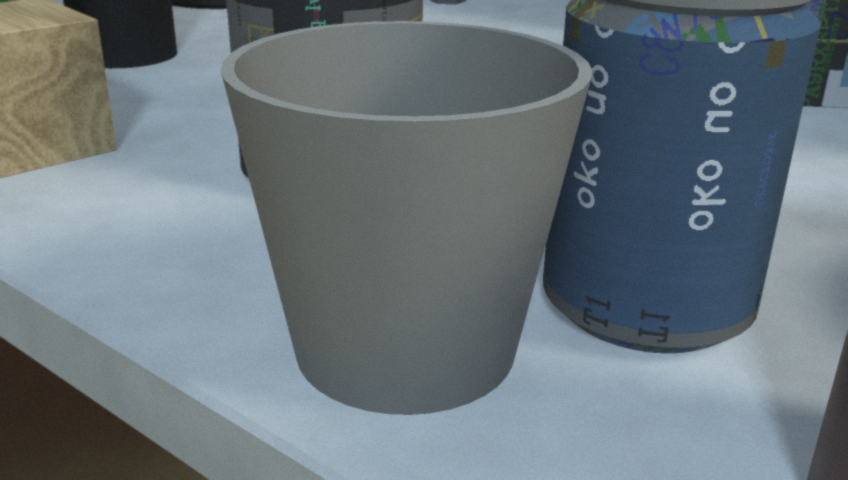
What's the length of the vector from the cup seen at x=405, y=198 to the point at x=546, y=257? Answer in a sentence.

The cup seen at x=405, y=198 and the point at x=546, y=257 sit about 3.5in from each other.

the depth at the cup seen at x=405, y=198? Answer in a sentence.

From the viewpoint of this photo, the cup seen at x=405, y=198 is 7.1in away.

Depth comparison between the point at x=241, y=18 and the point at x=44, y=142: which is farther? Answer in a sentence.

Between the point at x=241, y=18 and the point at x=44, y=142, the object deeper in the scene is the point at x=44, y=142.

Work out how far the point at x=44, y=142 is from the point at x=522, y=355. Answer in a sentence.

As the crow flies, the point at x=44, y=142 to the point at x=522, y=355 is 9.0in.

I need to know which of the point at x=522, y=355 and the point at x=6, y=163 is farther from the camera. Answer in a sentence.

Of the point at x=522, y=355 and the point at x=6, y=163, the one farther from the camera is the point at x=6, y=163.

